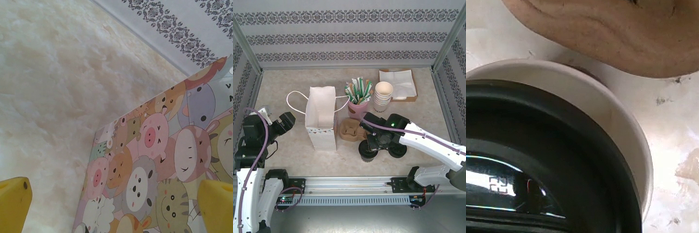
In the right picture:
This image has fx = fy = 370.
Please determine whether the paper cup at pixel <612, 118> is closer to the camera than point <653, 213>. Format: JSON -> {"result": true}
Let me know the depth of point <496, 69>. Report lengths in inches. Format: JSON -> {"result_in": 5.0}
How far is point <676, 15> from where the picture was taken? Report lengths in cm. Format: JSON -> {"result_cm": 16.5}
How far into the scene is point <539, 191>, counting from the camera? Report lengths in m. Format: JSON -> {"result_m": 0.093}
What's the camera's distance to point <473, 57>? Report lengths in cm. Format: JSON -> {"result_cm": 23.2}
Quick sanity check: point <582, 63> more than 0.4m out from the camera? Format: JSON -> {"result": false}
